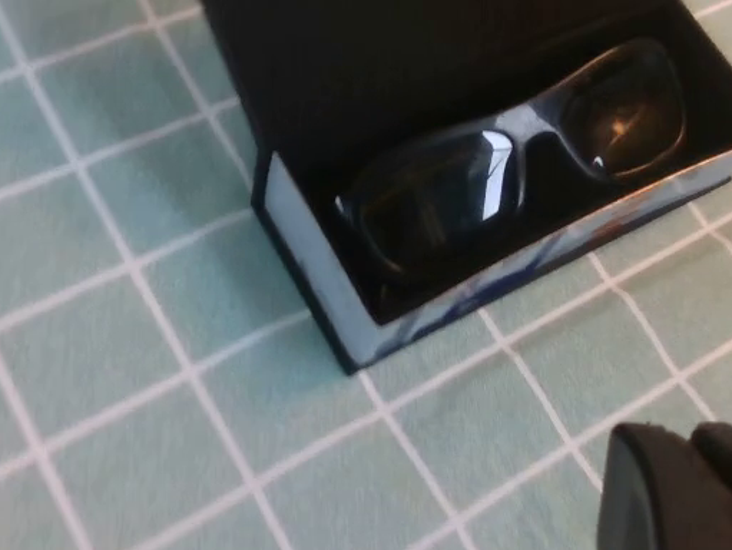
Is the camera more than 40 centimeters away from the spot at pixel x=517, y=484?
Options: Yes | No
No
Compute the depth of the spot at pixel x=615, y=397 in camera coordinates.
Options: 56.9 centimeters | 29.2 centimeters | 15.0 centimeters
29.2 centimeters
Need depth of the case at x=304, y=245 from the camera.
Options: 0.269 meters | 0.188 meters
0.269 meters
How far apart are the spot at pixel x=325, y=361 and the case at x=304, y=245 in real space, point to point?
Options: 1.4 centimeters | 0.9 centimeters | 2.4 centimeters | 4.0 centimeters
4.0 centimeters
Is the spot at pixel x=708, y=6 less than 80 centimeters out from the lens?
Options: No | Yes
Yes
